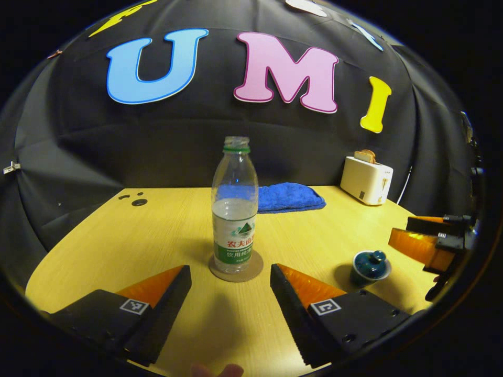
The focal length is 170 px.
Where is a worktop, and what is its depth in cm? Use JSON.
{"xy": [143, 235], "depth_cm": 32.9}
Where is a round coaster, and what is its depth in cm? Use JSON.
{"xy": [238, 277], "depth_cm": 23.4}
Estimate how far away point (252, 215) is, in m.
0.20
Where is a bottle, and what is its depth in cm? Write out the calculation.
Location: (234, 206)
Edge pixels: (211, 205), (258, 207)
Apparent span = sqrt((258 - 211)^2 + (207 - 205)^2) = 47 px
Actual span ≈ 5.4 cm
Depth = focal length * actual span / apparent span = 170 * 5.4 / 47 = 19.5 cm
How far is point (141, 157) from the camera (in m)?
0.48
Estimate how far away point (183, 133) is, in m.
0.45
